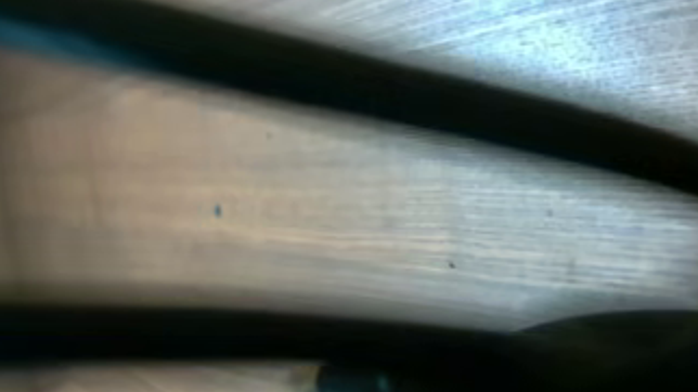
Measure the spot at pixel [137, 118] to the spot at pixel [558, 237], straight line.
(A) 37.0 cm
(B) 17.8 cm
A
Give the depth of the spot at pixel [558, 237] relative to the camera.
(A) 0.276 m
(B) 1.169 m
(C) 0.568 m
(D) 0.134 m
A
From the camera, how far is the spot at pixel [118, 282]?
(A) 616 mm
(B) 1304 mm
A
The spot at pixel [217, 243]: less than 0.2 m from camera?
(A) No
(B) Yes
A
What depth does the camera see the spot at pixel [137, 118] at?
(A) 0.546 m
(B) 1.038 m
A
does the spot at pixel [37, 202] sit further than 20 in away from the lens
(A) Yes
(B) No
A
